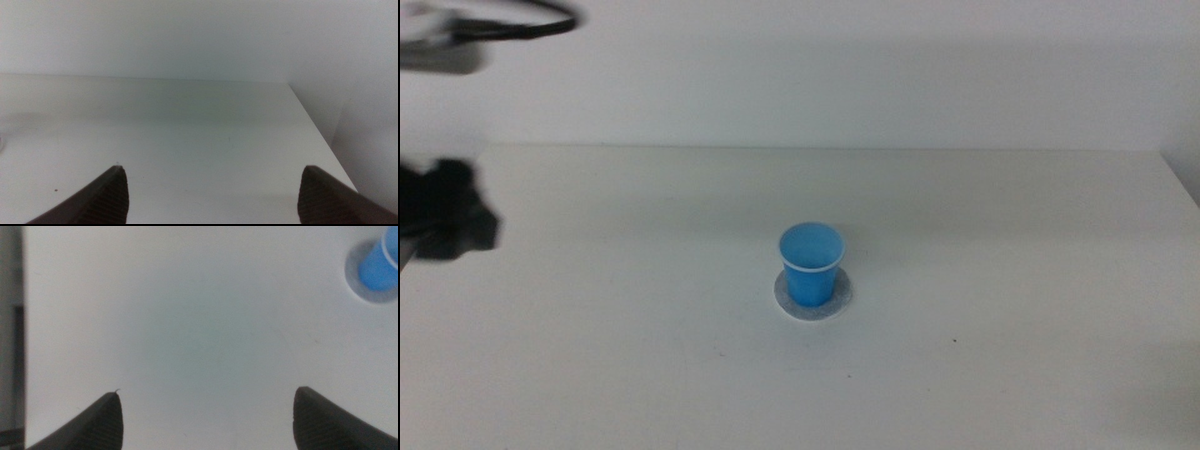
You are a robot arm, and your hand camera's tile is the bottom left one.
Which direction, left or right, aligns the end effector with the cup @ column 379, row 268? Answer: Should be right.
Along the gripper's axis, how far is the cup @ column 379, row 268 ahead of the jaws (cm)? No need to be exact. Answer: 25 cm ahead.
